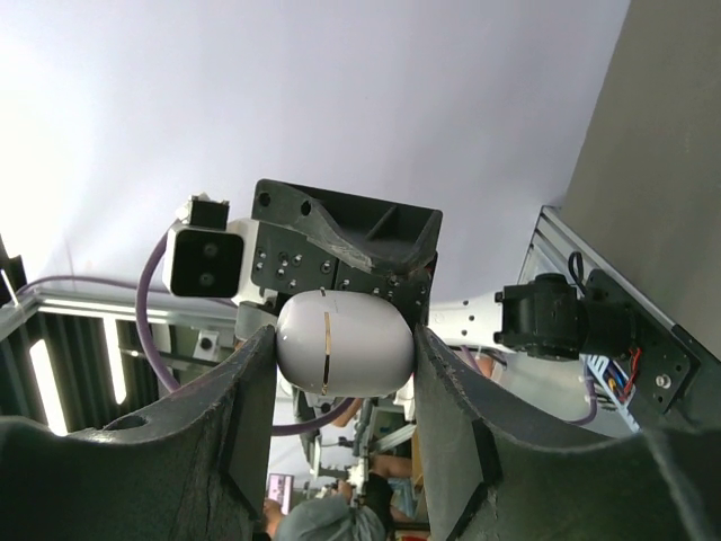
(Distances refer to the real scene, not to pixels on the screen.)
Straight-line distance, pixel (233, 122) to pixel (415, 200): 32.0 centimeters.
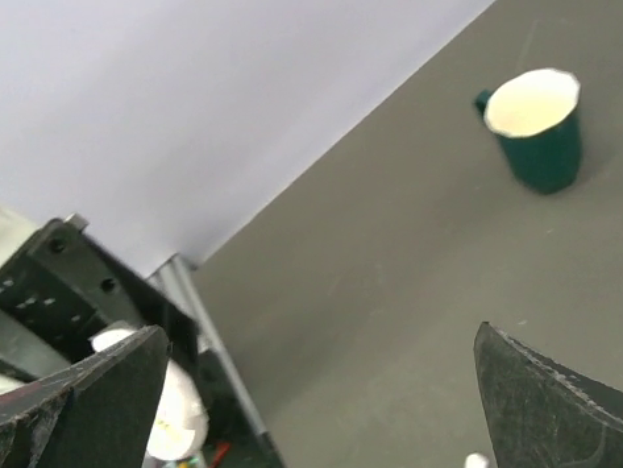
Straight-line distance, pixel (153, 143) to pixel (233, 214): 17.7 centimeters.
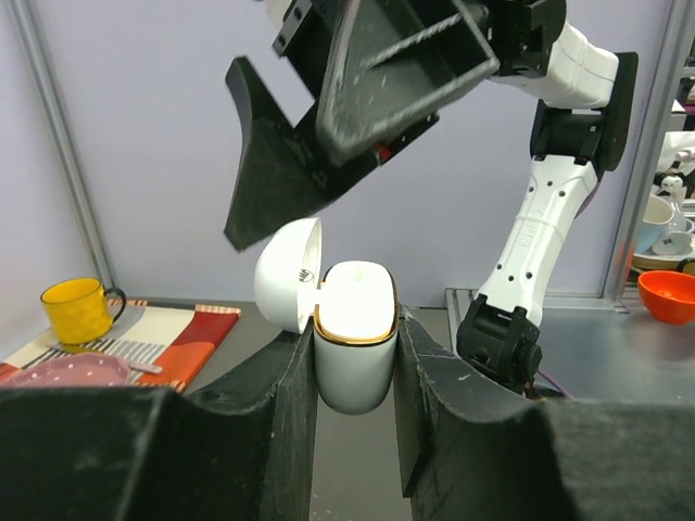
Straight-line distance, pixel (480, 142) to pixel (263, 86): 53.7 centimeters.
